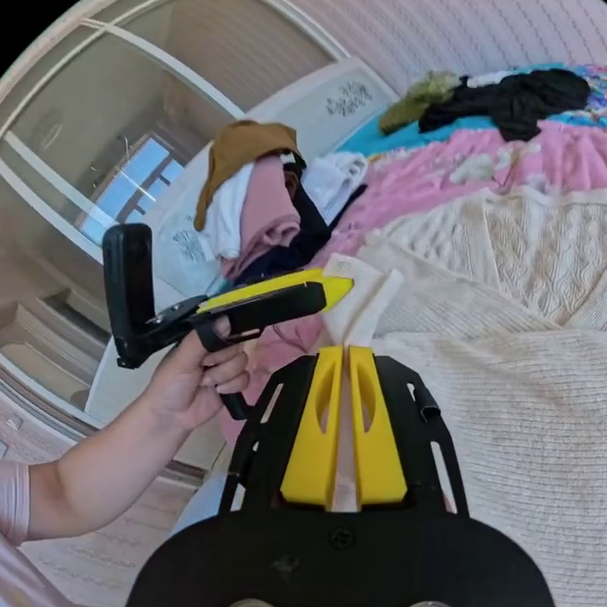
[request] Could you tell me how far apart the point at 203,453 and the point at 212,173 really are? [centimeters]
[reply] Estimated: 136.6 centimeters.
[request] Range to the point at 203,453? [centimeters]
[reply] 116.8 centimeters or so.
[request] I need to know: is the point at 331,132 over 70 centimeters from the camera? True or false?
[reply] true
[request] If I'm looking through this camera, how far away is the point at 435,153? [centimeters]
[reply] I'd say 37.6 centimeters.
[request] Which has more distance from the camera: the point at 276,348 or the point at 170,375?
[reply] Probably the point at 276,348.
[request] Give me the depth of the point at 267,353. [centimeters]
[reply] I'd say 37.1 centimeters.
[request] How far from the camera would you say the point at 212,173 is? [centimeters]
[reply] Roughly 47.2 centimeters.
